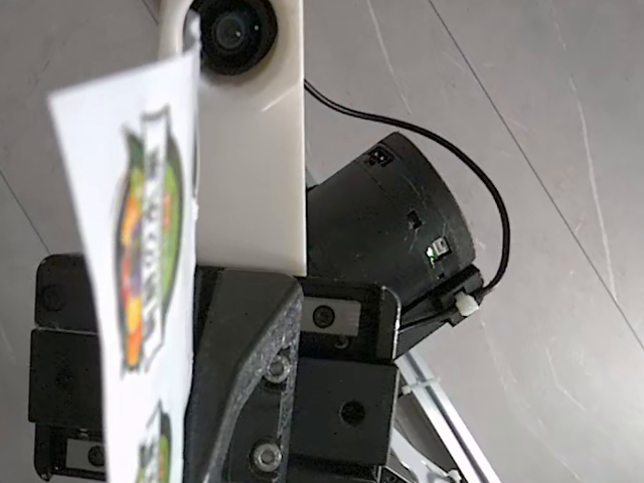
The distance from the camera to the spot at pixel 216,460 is 129 millimetres.
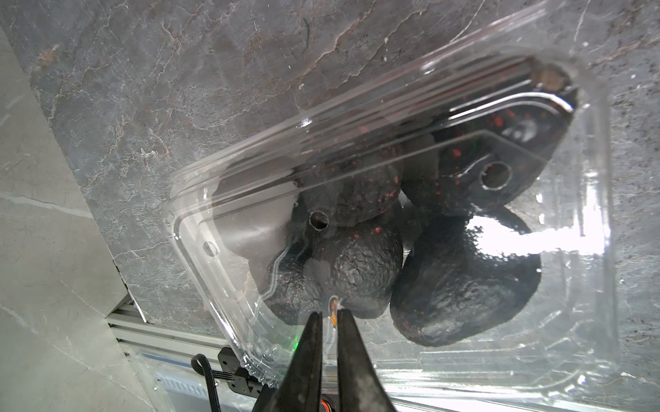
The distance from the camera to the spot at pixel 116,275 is 370 millimetres.
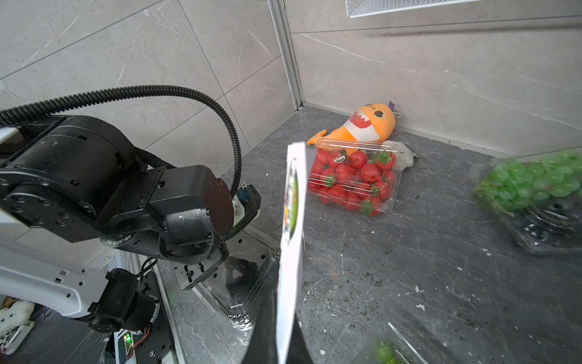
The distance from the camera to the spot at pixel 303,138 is 688 millimetres.
